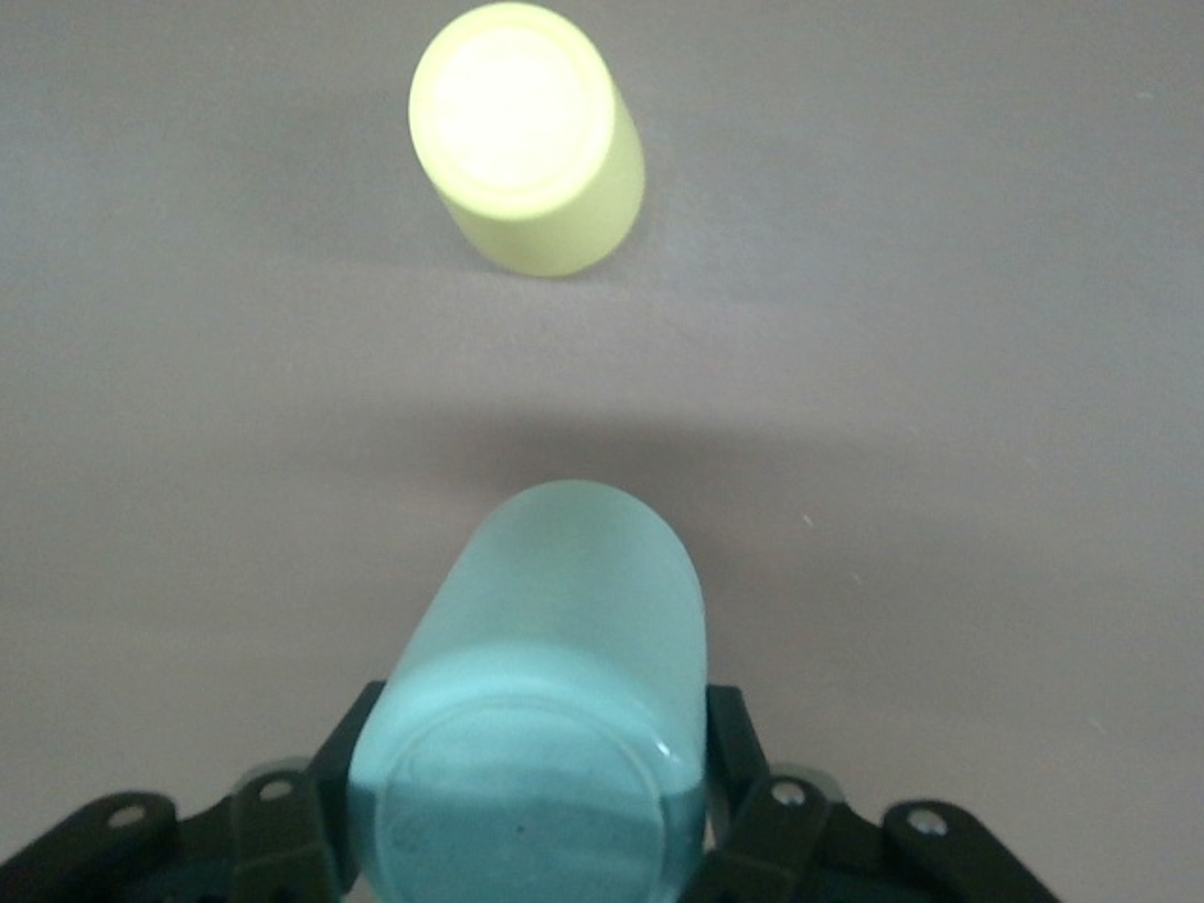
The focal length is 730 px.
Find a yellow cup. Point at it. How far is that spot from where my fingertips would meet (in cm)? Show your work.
Where the fingertips would meet: at (558, 719), depth ≈ 16.4 cm
Yellow cup: at (523, 136), depth ≈ 19.7 cm
Forward = object depth − fingertip depth = 19.7 − 16.4 = 3.3 cm
Right of the fingertips ≈ -1.2 cm
Down from the fingertips ≈ -14.6 cm
Distance = √(forward² + right² + down²) = √(3.3² + (-1.2)² + (-14.6)²) = 15.0 cm
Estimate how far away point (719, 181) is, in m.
0.276
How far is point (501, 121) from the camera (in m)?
0.196
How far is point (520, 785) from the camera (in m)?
0.110
